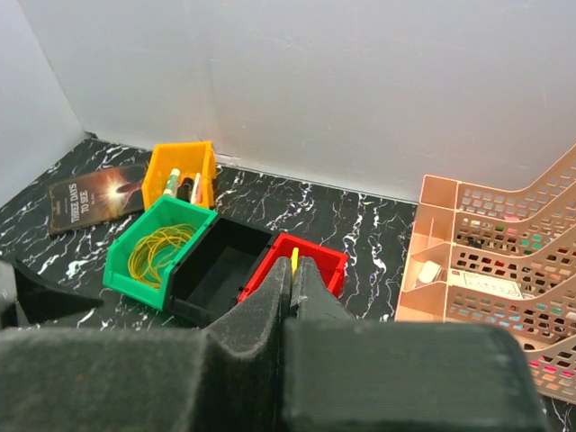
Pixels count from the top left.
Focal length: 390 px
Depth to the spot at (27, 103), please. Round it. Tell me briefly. Its depth is about 0.89 m.
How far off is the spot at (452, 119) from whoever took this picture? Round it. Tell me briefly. Looks like 0.67 m.
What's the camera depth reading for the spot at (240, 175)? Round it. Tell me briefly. About 0.89 m.
